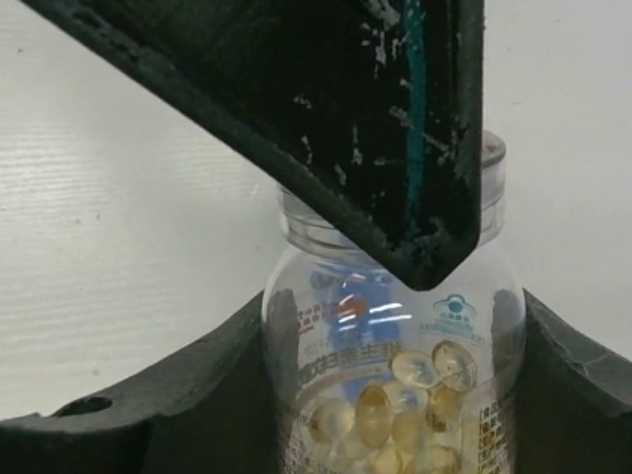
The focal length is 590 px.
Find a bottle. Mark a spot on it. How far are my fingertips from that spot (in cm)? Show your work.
Where the fingertips would meet: at (398, 293), depth: about 14.9 cm
Bottle: at (394, 376), depth: about 9.9 cm
Forward = object depth - fingertip depth = 9.9 - 14.9 = -5.0 cm
Right of the fingertips: about 0.0 cm
Down from the fingertips: about 0.8 cm
Distance = sqrt(forward^2 + right^2 + down^2) = sqrt((-5.0)^2 + 0.0^2 + 0.8^2) = 5.1 cm
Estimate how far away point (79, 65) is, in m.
0.321
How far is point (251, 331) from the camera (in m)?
0.108
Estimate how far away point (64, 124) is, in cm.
31.4
